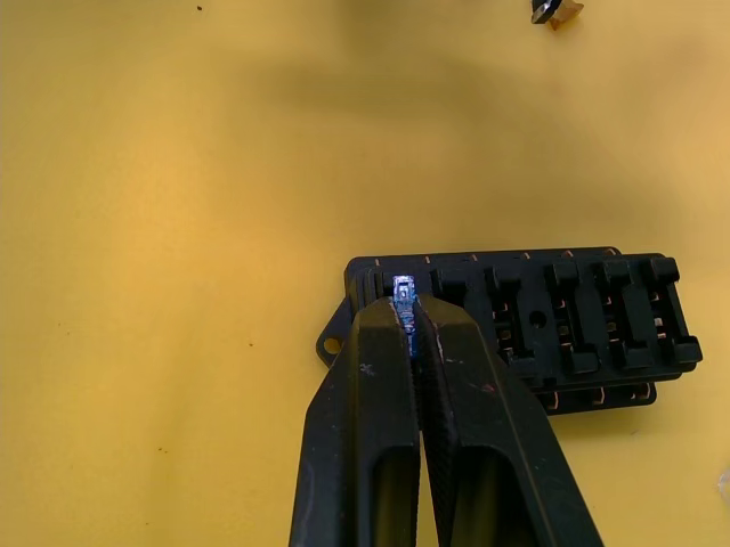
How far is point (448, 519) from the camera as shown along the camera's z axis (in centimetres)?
6.3

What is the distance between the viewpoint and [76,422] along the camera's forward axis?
108 millimetres

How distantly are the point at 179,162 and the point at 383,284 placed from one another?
73 mm

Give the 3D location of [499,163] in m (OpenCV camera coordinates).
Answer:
(0.047, -0.039, 0.156)

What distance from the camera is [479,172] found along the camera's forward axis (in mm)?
154

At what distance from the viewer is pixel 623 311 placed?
11.9cm

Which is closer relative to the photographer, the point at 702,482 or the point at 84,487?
the point at 84,487

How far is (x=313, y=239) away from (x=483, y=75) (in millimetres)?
93

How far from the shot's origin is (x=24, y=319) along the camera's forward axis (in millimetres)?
113

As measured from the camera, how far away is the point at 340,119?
14.8 centimetres

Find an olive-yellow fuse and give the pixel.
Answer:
(558, 10)

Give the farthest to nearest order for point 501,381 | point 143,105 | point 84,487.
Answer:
point 143,105 > point 84,487 > point 501,381

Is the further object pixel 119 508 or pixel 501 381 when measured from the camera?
pixel 119 508

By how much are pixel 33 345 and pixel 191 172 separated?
6.2 centimetres

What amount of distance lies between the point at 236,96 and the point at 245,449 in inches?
4.19

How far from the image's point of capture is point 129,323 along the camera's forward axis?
11.7 centimetres

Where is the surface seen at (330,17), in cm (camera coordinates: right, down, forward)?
(-1.2, -9.2, 15.9)

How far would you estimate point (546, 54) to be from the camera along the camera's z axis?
17.7 centimetres
